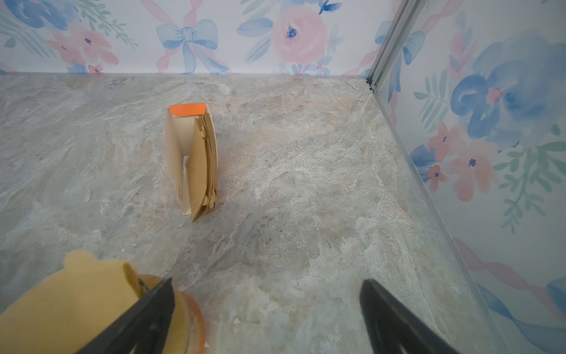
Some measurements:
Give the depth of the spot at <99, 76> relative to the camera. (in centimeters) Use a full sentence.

The spot at <99, 76> appears at a camera distance of 51.2 cm.

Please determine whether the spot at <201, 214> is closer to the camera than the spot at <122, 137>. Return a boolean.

true

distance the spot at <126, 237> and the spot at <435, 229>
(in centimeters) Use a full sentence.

The spot at <435, 229> lies at a distance from the spot at <126, 237> of about 50.2 cm.

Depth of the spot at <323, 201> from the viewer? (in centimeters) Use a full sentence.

Seen from the camera, the spot at <323, 201> lies at a depth of 35.3 cm.

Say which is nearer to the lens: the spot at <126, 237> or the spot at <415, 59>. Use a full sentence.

Of the two, the spot at <126, 237> and the spot at <415, 59>, the one nearest the camera is the spot at <126, 237>.

